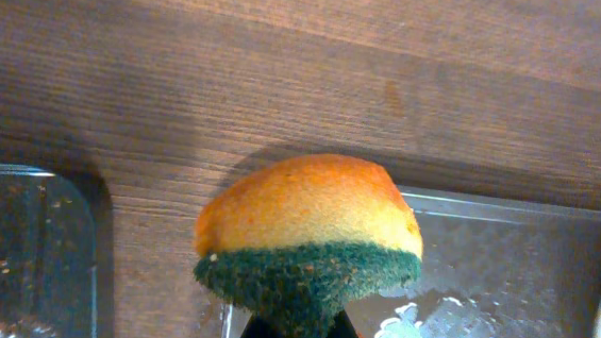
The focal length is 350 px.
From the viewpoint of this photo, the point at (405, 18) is 19.0 centimeters away.
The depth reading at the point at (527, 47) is 20.3 centimeters.
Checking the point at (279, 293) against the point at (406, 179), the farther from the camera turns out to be the point at (406, 179).
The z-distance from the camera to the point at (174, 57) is 17.3 centimeters.
